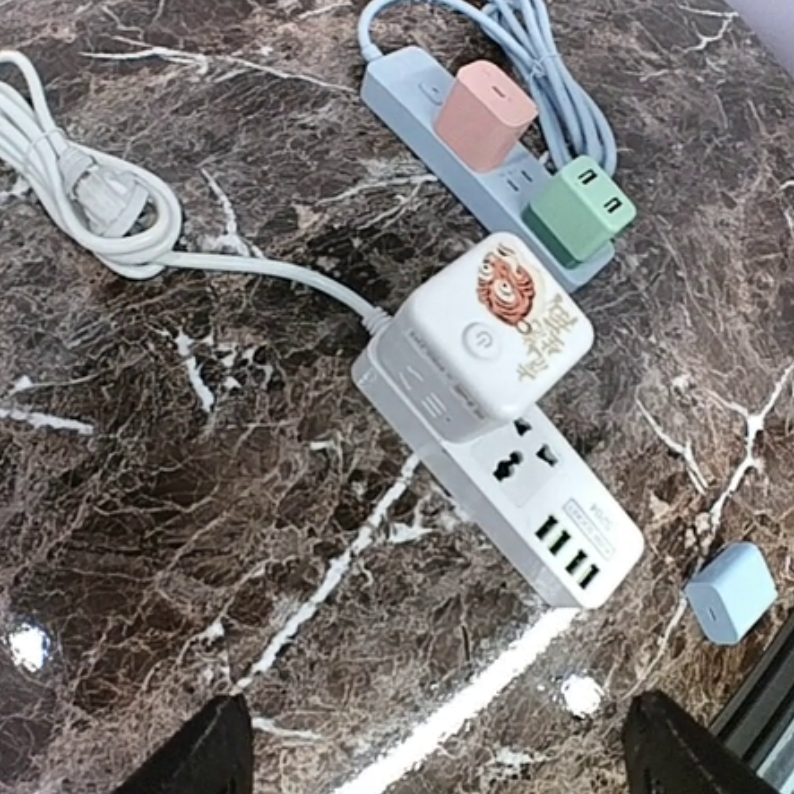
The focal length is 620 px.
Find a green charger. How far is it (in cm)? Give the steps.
Location: (581, 212)
Opposite edges: (549, 178), (610, 249)
Span in pixels = √((610 − 549)² + (249 − 178)²) = 94 px
Physical span ≈ 4.5 cm
Depth = focal length × physical span ÷ span in pixels = 620 × 4.5 ÷ 94 = 29.7 cm
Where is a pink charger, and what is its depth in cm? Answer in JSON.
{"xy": [491, 110], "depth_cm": 27.0}
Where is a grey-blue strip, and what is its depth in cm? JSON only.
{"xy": [411, 97], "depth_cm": 31.1}
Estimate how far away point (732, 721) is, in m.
0.302
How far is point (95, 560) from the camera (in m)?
0.228
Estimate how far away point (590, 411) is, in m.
0.324
